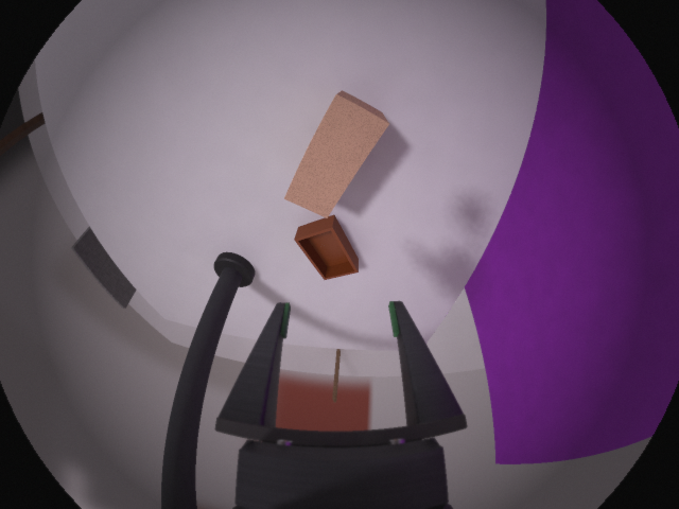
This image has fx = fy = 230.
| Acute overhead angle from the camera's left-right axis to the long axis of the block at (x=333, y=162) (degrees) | 62° |
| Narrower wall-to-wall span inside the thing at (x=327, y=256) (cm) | 5.4 cm |
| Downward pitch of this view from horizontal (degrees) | 45° |
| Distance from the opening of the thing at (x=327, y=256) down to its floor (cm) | 2.7 cm |
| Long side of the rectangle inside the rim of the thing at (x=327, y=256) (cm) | 9.1 cm |
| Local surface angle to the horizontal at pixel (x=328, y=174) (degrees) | 0° |
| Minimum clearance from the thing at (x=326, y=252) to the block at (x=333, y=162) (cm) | 4.3 cm |
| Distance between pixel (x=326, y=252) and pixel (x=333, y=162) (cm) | 19.9 cm |
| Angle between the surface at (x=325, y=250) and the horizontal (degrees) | 1° |
